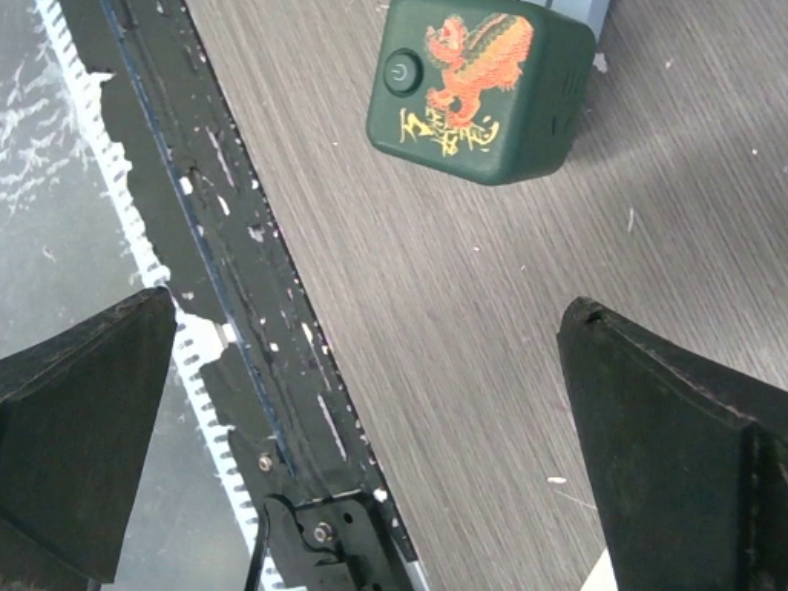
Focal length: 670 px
The left-right offset of the green plug with respect to the end effector is 3.5 centimetres to the right.
